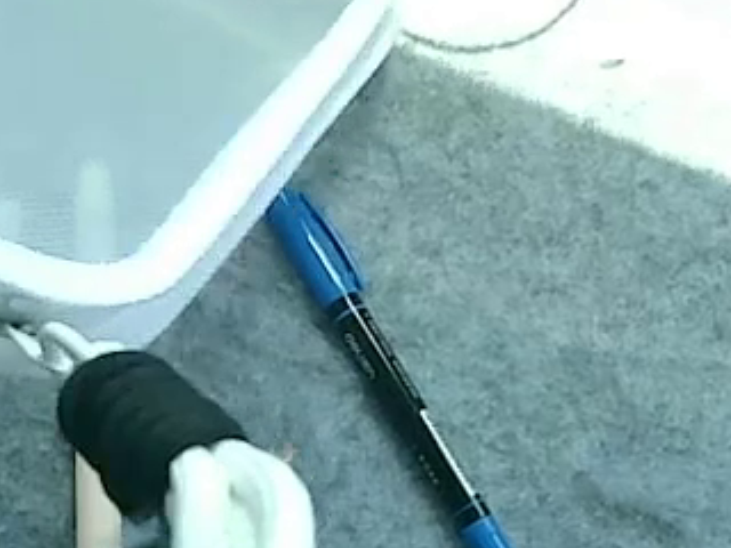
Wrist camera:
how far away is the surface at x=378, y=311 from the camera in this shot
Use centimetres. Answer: 31.4 centimetres
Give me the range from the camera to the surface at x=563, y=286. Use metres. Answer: 0.327 metres
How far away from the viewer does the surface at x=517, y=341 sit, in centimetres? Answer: 31.6 centimetres
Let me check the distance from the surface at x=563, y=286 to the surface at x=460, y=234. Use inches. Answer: 1.4 inches
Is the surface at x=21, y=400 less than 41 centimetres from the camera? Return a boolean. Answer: True
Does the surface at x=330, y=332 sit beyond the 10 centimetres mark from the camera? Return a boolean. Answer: True
